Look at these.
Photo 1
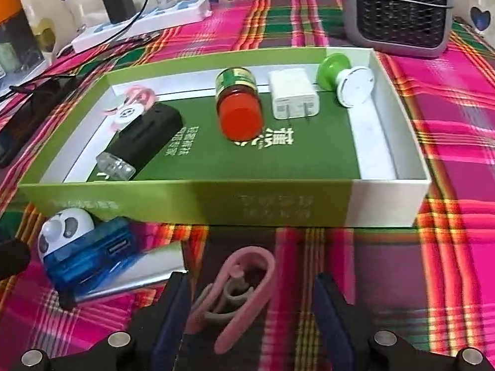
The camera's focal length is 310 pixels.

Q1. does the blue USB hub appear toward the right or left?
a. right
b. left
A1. b.

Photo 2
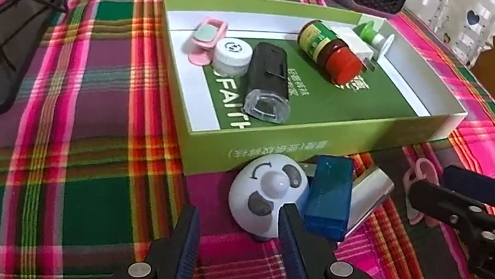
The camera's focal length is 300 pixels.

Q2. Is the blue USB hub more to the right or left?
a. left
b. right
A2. b.

